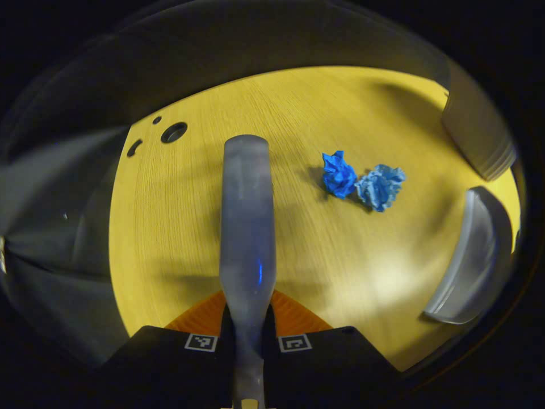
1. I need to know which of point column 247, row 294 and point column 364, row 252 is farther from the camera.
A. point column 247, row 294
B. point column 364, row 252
B.
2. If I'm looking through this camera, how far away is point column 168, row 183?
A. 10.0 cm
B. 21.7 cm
B.
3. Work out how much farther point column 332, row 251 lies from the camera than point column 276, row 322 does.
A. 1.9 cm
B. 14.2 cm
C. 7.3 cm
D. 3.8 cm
C.
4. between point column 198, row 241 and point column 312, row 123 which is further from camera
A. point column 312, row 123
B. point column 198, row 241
A.
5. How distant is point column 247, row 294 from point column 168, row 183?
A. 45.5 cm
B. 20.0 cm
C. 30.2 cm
B.
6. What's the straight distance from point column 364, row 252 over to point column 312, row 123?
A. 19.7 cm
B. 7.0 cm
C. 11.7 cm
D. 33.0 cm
A.
